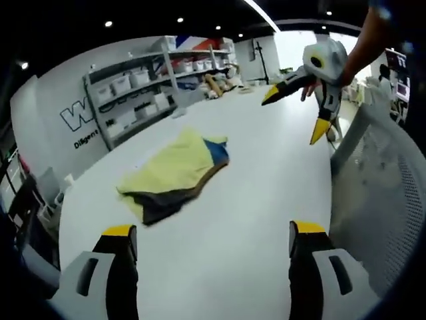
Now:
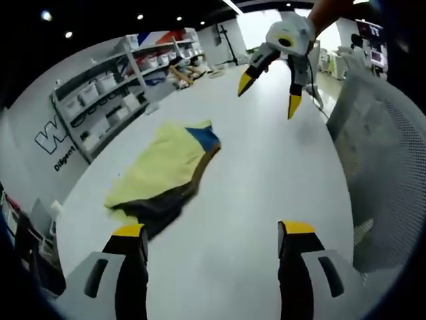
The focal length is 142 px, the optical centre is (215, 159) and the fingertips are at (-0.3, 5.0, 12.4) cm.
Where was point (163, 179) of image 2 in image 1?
[173, 179]
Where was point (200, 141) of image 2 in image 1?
[212, 154]
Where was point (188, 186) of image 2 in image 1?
[191, 190]
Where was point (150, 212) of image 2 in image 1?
[154, 204]
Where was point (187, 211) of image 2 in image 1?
[186, 210]
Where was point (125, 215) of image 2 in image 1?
[134, 201]
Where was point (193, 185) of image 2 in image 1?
[196, 190]
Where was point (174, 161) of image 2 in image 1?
[186, 165]
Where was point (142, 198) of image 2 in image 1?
[151, 191]
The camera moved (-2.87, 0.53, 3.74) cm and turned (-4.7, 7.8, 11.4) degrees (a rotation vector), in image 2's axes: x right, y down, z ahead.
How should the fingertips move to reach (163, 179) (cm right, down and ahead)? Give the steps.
In image 1: (173, 179)
Lens distortion: small
Corrected for the turn = (173, 179) rotated by (4.7, -7.8, -11.4) degrees = (156, 178)
Disparity in x = 156 - 163 = -7 px, too small to triangulate
Depth: about 28.1 cm
Right of the camera: about -11.0 cm
Down from the camera: about 4.1 cm
Offset = (right, down, depth) - fingertips = (-11.0, 4.1, 28.1) - (-0.3, 5.0, 12.4) = (-10.7, -0.9, 15.7) cm
Between the fingers? no
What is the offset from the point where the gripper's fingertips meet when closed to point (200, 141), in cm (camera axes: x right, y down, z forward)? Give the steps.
In image 1: (212, 154)
Lens distortion: too large to triangulate
Depth: about 34.5 cm
Right of the camera: about -3.9 cm
Down from the camera: about -4.5 cm
Offset = (right, down, depth) - fingertips = (-3.9, -4.5, 34.5) - (-0.3, 5.0, 12.4) = (-3.6, -9.5, 22.1) cm
Between the fingers? no
